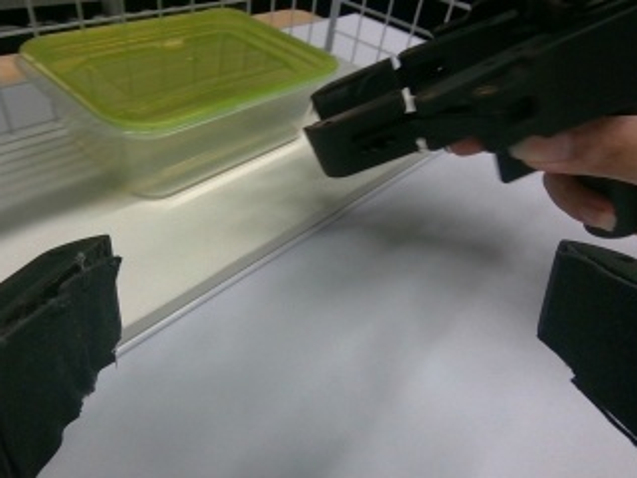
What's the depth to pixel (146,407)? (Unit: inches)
around 6.2 inches

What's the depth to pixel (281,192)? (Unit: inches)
around 9.5 inches

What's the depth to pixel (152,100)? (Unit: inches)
around 11.2 inches

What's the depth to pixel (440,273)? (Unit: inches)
around 9.4 inches

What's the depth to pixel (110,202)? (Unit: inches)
around 8.3 inches

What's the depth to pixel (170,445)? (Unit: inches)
around 5.9 inches

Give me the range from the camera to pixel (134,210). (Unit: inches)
around 8.2 inches

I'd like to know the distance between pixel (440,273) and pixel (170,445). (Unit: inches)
around 6.2 inches

